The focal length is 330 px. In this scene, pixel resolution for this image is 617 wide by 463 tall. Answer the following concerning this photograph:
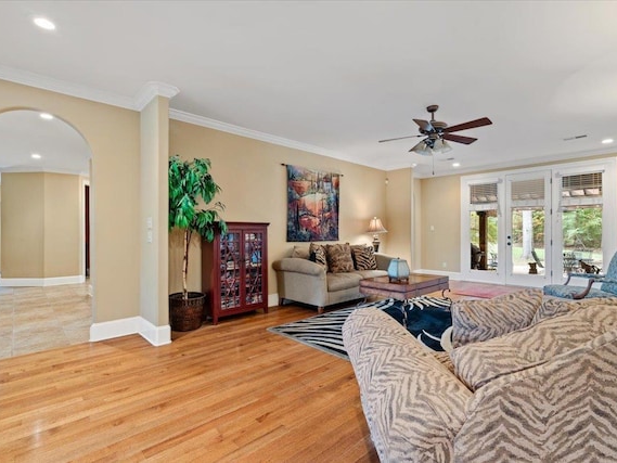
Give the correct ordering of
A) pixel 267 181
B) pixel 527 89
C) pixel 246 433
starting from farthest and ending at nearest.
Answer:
pixel 267 181, pixel 527 89, pixel 246 433

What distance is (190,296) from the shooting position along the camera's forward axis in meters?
4.03

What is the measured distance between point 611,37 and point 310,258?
3.92 meters

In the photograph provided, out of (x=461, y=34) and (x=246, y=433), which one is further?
(x=461, y=34)

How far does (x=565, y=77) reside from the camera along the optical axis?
10.5 ft

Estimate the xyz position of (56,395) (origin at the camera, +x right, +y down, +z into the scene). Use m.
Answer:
(-1.79, 1.16, 2.32)

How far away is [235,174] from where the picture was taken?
184 inches

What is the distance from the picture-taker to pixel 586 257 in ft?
20.1

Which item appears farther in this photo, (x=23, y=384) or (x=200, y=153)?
(x=200, y=153)

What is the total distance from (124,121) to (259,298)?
105 inches

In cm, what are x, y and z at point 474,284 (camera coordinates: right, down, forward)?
(354, 114, 705)

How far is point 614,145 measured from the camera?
5.73 metres

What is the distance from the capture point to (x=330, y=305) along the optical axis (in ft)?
15.3

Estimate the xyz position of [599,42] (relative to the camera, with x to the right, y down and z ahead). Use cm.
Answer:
(231, -150, 263)

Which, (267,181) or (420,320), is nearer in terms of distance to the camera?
(420,320)

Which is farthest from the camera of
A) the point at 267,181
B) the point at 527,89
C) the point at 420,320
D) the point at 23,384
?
the point at 267,181

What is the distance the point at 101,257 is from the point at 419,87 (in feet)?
12.4

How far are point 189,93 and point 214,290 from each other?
2.25 metres

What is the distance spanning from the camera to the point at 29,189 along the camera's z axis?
713cm

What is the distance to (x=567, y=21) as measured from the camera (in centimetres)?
235

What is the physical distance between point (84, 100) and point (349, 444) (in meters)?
3.92

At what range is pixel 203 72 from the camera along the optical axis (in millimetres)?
3098

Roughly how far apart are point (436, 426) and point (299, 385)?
176 cm
